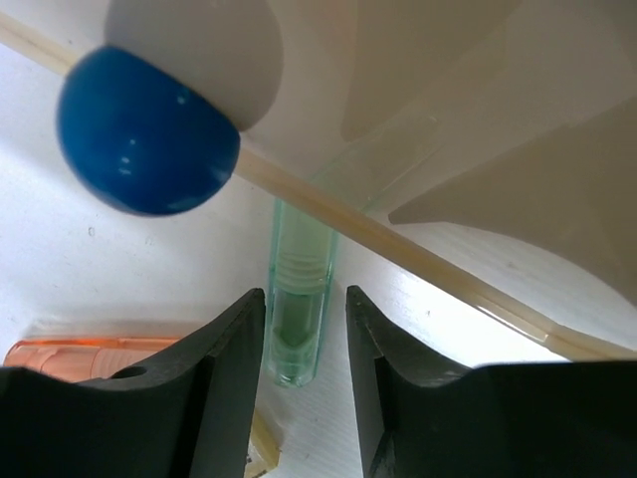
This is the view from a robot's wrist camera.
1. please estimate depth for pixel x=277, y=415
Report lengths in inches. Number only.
6.1
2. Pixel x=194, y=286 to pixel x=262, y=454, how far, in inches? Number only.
2.7
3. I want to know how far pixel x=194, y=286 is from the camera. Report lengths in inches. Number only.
6.1
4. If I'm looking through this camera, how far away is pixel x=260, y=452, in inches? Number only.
5.7
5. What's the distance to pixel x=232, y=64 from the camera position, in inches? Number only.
6.3
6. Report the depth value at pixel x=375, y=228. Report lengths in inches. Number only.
6.2
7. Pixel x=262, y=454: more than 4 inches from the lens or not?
Yes
